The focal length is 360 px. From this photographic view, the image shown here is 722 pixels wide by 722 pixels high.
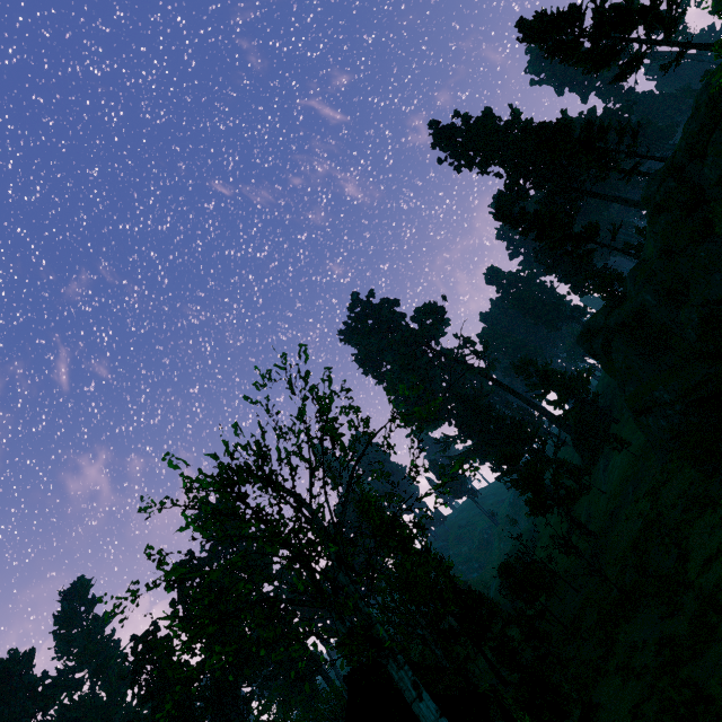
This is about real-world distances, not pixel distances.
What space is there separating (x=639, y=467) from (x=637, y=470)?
328 millimetres

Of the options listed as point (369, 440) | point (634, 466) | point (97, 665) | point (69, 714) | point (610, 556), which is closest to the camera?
point (369, 440)

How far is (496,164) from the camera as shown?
5594 centimetres

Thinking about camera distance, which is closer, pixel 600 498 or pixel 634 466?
pixel 634 466

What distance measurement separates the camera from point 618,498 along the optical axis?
34250 mm

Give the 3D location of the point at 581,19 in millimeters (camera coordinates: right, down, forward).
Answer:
(17669, -27340, 28922)

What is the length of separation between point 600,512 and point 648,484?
51.3ft

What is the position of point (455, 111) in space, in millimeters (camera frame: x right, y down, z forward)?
(15860, -42072, 60781)

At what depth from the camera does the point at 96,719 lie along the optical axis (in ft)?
230

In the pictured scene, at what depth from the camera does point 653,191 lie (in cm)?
2664

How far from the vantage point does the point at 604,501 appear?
4291 cm

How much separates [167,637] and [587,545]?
68329 millimetres

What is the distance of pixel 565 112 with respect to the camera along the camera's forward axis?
51.7 m

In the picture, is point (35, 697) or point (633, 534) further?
point (35, 697)

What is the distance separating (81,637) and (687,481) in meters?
113

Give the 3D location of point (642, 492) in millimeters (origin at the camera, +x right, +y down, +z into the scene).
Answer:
(22928, 10706, 29406)

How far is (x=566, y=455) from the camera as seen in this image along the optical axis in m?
78.1

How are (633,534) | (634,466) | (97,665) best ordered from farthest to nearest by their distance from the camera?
(97,665)
(634,466)
(633,534)

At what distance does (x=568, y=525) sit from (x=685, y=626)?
46.5m

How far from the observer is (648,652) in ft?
49.6

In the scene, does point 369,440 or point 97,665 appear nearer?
point 369,440

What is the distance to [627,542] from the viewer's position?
2625 centimetres

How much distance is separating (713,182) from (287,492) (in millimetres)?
30487
